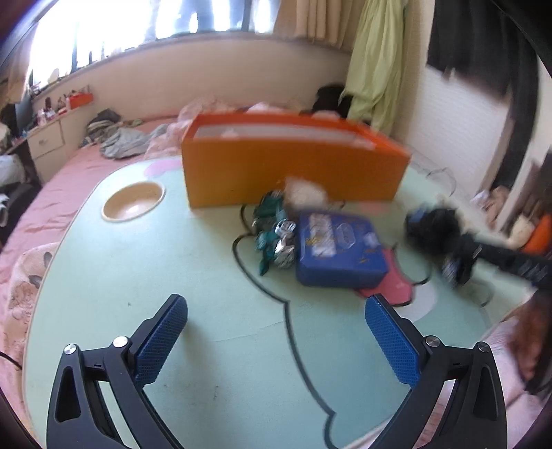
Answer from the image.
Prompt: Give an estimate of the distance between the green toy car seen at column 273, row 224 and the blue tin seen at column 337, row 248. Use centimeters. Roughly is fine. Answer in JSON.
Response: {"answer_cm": 5}

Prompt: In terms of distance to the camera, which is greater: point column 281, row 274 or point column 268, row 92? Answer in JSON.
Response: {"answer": "point column 268, row 92"}

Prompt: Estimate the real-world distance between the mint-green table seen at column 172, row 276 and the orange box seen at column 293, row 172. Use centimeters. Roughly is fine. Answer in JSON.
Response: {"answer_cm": 13}

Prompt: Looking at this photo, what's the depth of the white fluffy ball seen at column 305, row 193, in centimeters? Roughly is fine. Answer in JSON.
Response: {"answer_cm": 17}

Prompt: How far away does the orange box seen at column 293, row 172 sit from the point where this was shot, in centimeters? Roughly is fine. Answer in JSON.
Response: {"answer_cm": 18}

